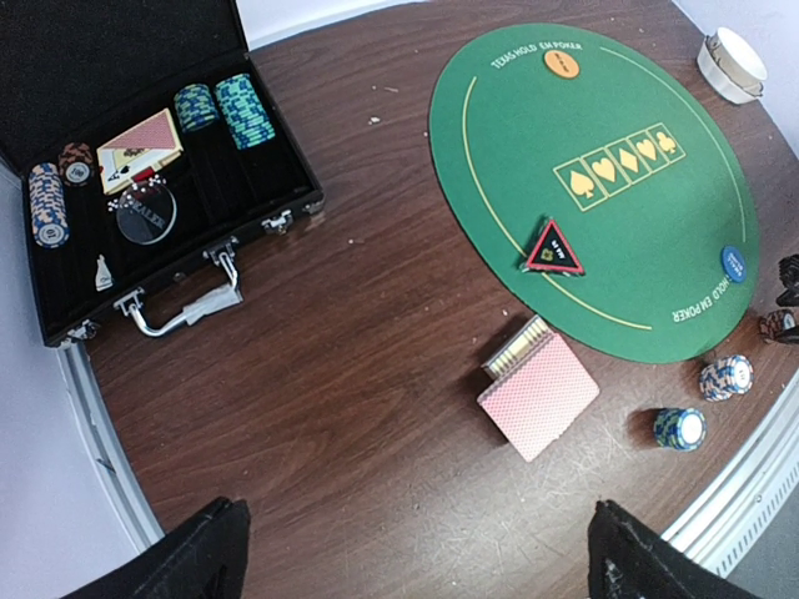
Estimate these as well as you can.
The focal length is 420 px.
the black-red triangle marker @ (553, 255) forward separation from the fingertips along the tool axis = 12.1 inches.
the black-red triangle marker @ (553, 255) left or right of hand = Right.
